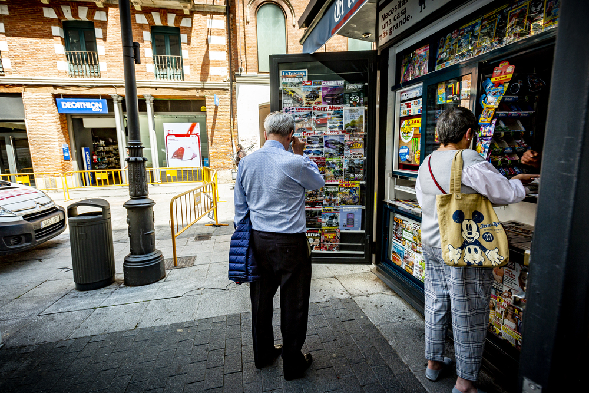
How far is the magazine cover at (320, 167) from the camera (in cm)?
451.2
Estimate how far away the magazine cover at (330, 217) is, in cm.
464.5
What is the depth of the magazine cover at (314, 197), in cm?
461.7
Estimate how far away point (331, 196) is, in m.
4.594
